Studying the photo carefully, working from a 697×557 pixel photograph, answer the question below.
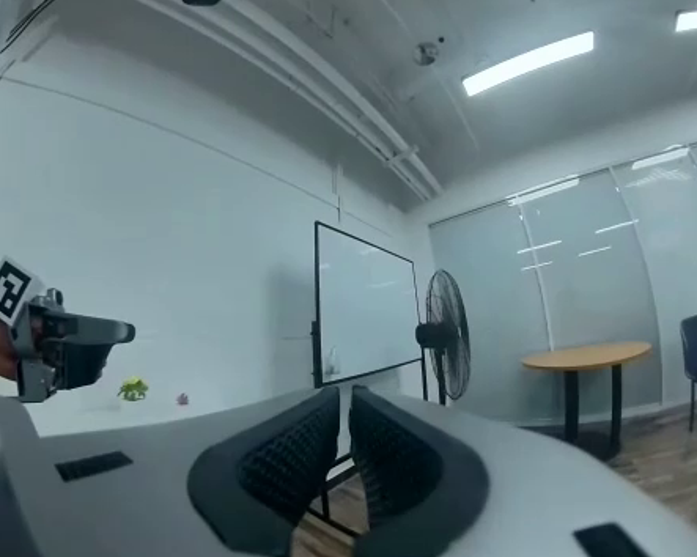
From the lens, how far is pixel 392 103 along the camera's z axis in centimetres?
207.1

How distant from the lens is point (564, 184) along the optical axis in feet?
6.10

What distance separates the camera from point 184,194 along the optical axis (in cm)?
104.4

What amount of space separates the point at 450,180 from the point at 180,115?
2906mm

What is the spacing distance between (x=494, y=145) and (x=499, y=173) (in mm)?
406

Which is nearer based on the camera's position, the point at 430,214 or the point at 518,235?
the point at 518,235

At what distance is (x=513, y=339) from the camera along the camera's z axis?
2.11 metres

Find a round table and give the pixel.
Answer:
(584, 361)

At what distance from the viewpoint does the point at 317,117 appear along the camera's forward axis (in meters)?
2.07

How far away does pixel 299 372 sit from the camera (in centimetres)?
140.0

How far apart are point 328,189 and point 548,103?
290.8cm

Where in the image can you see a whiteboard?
(364, 301)

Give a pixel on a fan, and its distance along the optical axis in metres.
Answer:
[447,320], 1.390 metres

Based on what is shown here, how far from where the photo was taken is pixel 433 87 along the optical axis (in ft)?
7.03

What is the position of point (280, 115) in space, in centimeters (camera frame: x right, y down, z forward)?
(-57.5, -135.9, 167.9)

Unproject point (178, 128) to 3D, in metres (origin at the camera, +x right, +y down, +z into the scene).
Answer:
(-0.982, -0.843, 1.025)

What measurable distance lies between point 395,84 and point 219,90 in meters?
1.91

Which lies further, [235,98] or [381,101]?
[381,101]

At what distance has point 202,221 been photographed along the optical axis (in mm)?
1105

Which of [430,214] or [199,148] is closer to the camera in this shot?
[199,148]
